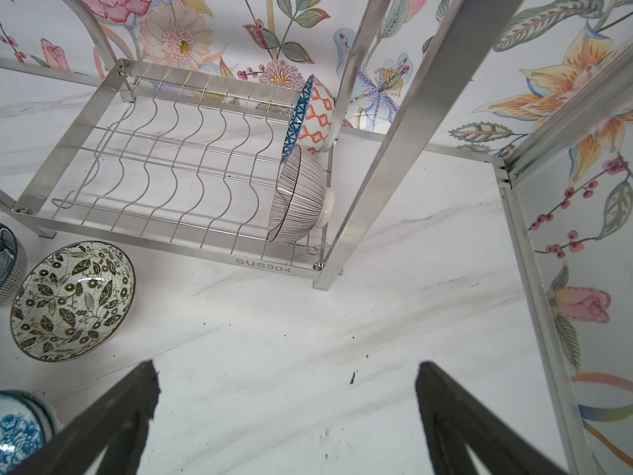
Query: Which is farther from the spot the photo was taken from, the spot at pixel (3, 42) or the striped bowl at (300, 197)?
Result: spot at pixel (3, 42)
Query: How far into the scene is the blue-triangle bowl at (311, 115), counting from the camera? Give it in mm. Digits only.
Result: 319
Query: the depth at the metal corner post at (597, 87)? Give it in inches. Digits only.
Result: 16.7
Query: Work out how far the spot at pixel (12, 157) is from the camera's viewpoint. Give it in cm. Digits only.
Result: 35.5
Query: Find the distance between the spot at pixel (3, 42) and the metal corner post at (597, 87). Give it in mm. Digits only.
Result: 1023
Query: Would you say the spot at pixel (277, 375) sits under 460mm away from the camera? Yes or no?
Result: yes
